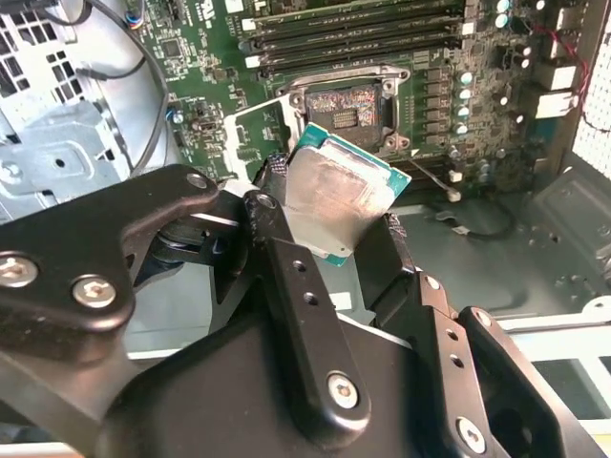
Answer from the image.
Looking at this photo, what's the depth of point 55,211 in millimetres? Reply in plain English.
The scene depth at point 55,211 is 71 mm.
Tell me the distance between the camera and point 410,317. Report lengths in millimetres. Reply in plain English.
From where the picture was taken, point 410,317 is about 105 mm away.
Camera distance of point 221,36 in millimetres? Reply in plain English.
The distance from the camera to point 221,36 is 272 mm.
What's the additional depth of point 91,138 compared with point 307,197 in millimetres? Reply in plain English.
With point 307,197 set to zero depth, point 91,138 sits at 88 mm.
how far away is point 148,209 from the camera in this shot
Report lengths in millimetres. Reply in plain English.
The camera sees point 148,209 at a depth of 84 mm.
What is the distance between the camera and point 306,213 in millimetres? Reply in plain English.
From the viewpoint of this photo, point 306,213 is 149 mm away.
